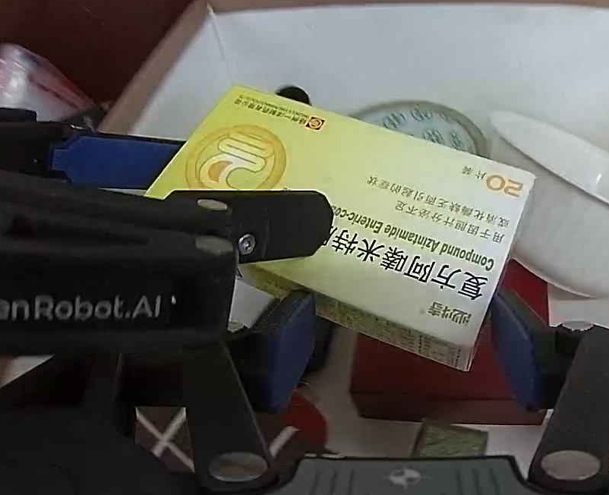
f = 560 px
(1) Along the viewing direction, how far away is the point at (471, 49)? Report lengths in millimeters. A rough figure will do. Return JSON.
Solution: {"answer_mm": 266}
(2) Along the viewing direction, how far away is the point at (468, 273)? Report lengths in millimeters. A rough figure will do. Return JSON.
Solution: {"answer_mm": 141}
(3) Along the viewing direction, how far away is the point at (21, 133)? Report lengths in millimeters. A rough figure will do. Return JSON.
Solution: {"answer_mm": 167}
